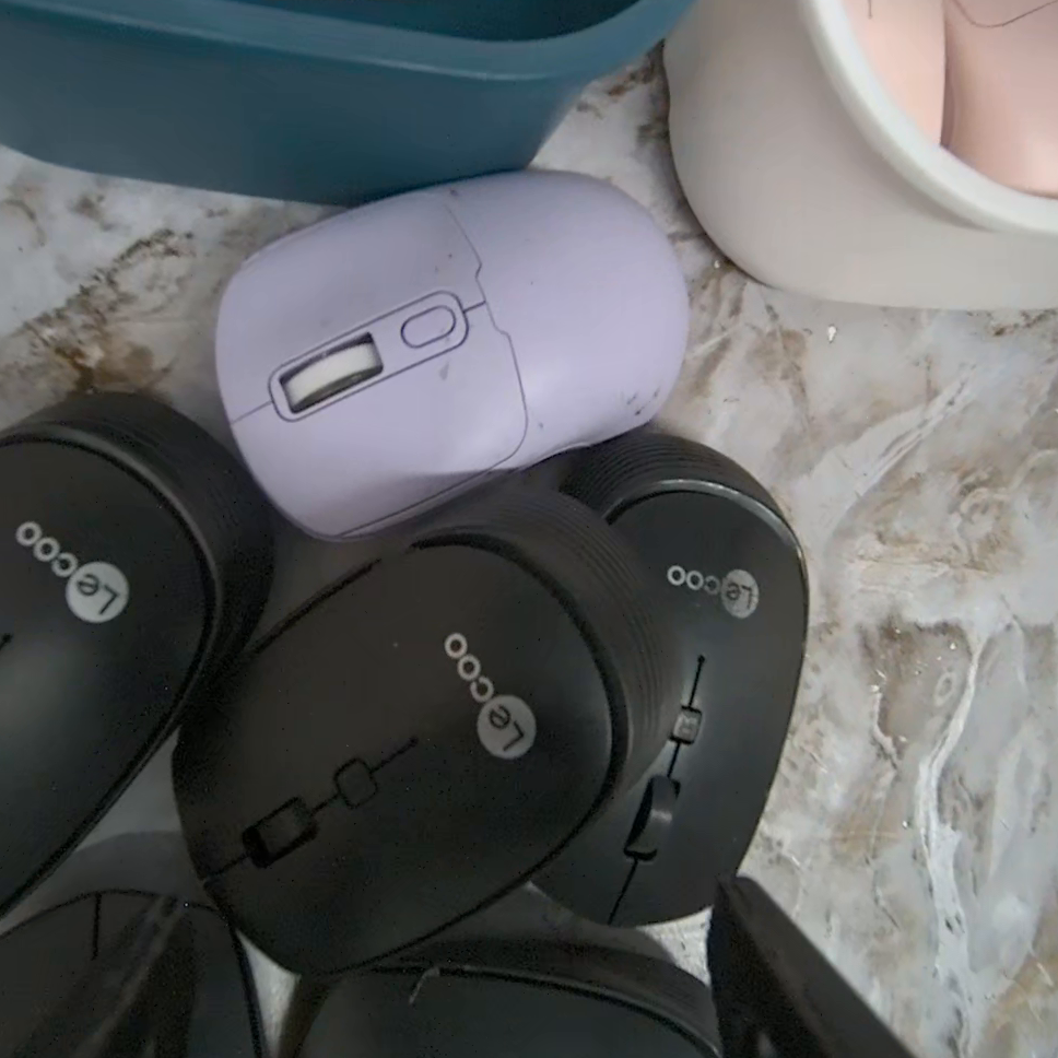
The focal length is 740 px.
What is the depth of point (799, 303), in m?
0.195
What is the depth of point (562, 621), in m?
0.118
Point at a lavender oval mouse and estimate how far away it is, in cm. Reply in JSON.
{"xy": [455, 331], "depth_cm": 13.4}
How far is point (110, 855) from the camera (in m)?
0.146
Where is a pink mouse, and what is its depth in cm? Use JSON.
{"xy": [1053, 81], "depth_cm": 17.6}
